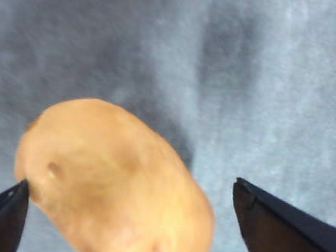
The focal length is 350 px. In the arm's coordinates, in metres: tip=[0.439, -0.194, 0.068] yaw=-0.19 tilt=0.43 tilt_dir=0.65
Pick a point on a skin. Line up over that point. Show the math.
Skin: at (115, 197)
Spot straight below the gripper: (132, 191)
Offset right in the picture ~ -0.008 m
Offset up in the picture ~ -0.001 m
Picture right, in the arm's axes = (cos(yaw), sin(yaw)) = (cos(-0.19), sin(-0.19)) = (0.982, -0.189)
Picture up, in the arm's axes = (-sin(yaw), cos(yaw)) = (0.189, 0.982)
Move = offset right * picture right + offset up * picture up = -0.008 * (0.982, -0.189) + (-0.001) * (0.189, 0.982) = (-0.008, 0.001) m
Goal = tip + move = (0.439, -0.194) + (-0.008, 0.001) = (0.431, -0.193) m
Length of the move = sqrt((-0.008)**2 + 0.001**2) = 0.008 m
Lined up to begin with (within 0.02 m)? 0.008 < 0.02, so yes
